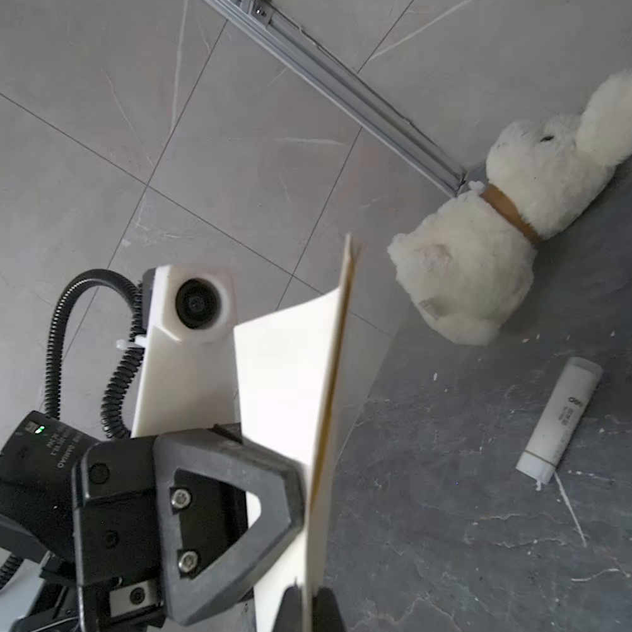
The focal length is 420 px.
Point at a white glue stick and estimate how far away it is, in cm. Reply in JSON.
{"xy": [559, 415], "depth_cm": 33.4}
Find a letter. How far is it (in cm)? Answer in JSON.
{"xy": [290, 391], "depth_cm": 12.2}
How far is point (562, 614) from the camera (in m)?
0.292
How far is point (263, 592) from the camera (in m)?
0.142
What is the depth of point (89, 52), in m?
0.600
